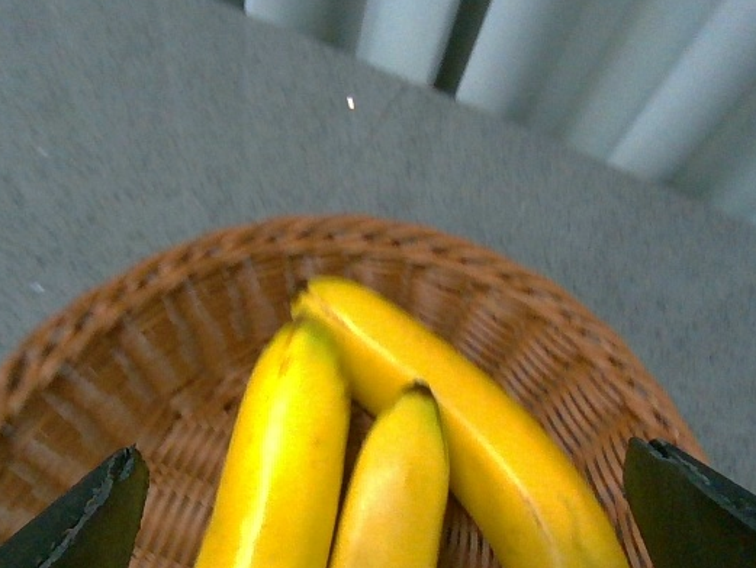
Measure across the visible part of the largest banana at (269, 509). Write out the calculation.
True size ≈ 3.7 cm
Edges: (218, 491), (332, 532)
Apparent size = √((332 - 218)² + (532 - 491)²) = 121 px
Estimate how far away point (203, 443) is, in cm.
23.8
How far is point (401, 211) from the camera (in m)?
0.334
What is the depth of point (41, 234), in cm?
29.3
